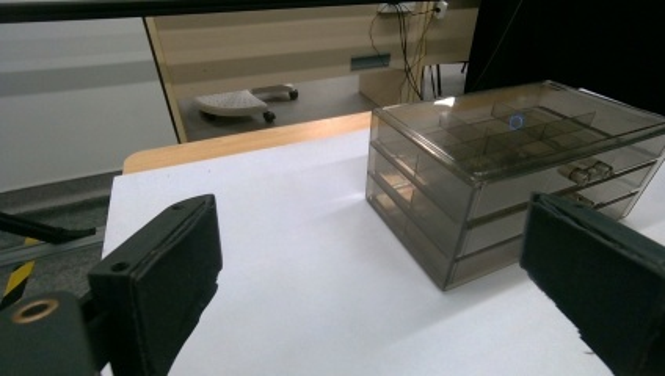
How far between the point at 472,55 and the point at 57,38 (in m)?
1.602

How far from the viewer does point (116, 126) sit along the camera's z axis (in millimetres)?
1261

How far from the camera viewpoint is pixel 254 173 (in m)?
0.399

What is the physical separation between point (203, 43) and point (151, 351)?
139.2cm

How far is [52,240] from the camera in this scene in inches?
42.66

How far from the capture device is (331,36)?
1430mm

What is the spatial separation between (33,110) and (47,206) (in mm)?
356

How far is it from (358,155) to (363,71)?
4.108 ft

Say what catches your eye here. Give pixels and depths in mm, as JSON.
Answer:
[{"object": "box", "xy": [502, 171], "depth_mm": 224}]

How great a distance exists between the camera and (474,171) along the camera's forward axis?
0.221m

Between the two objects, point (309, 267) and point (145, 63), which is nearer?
point (309, 267)

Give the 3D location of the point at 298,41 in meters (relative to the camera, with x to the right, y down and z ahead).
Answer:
(-0.140, -0.601, 1.389)

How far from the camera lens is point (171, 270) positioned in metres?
0.069

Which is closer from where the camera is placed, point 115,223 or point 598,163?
point 598,163

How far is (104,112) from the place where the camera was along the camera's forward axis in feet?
3.996

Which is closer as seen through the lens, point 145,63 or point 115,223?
point 115,223

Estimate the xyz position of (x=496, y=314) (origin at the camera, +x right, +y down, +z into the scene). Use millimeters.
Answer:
(123, 95, 254)

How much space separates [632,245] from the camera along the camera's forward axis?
0.065 meters
